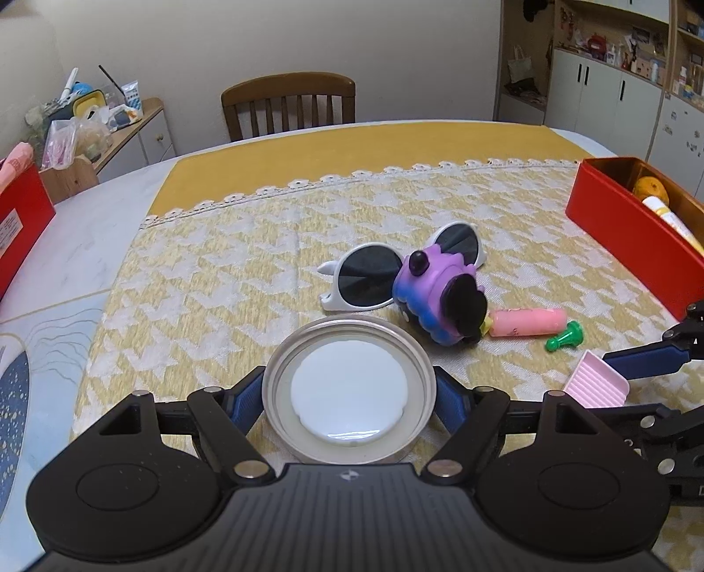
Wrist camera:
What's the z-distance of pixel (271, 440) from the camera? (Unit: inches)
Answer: Roughly 6.0 inches from the viewpoint.
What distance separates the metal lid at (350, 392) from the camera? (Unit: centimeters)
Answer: That's 13.7 centimeters.
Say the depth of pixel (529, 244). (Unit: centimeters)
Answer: It's roughly 25.4 centimeters from the lens.
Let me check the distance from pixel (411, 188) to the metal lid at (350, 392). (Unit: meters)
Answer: The distance is about 0.246 meters.
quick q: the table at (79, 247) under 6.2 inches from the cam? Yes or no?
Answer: No
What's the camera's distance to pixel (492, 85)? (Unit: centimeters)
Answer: Looks like 109.4 centimeters.
